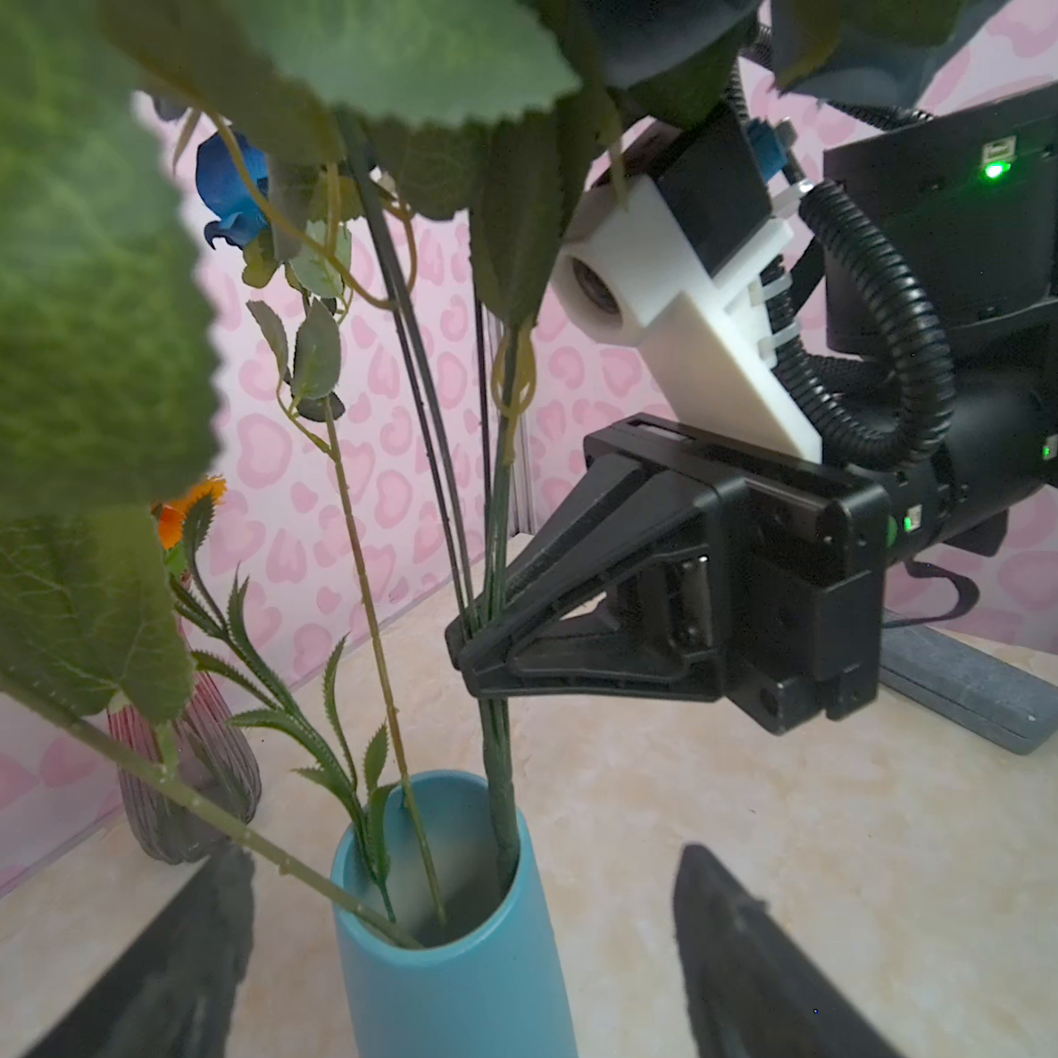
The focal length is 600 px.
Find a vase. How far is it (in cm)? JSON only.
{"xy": [463, 1002], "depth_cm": 18.5}
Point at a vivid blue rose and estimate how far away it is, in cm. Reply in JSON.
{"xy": [225, 195], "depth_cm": 27.2}
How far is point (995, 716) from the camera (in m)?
0.473
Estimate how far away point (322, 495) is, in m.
0.703
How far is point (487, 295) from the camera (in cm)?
11.7
